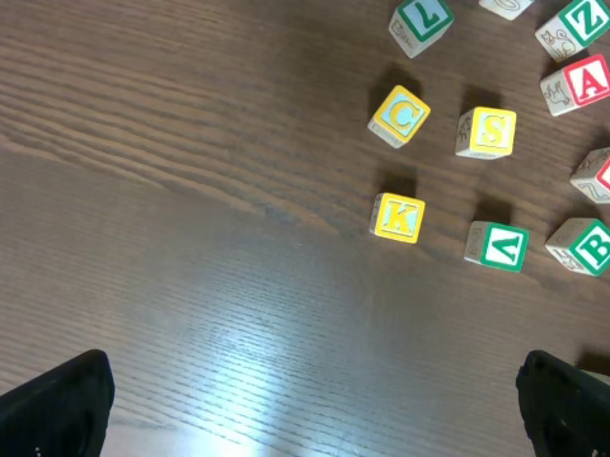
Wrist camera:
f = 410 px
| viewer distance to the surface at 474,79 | 30.8cm |
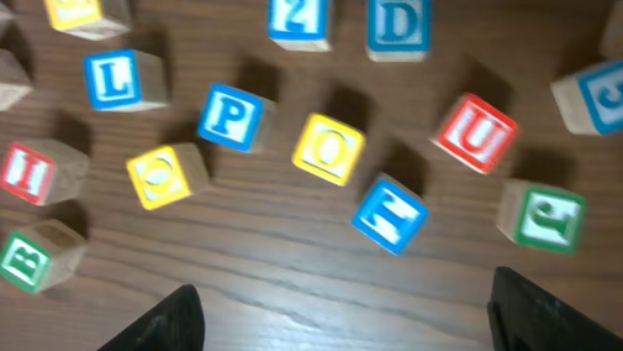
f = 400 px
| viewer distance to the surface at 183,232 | 26.3cm |
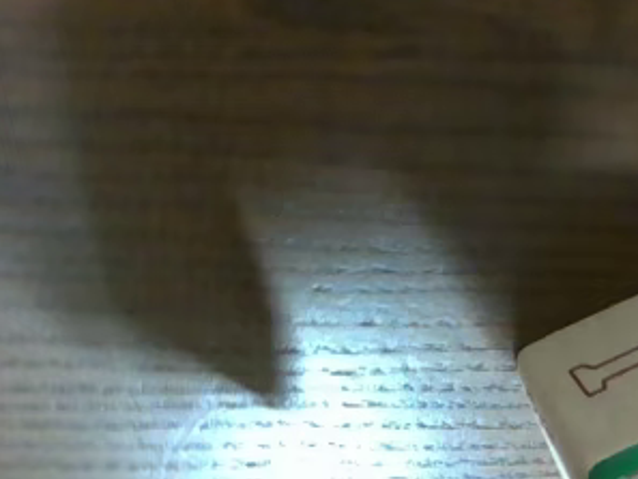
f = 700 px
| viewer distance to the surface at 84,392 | 10.9cm |
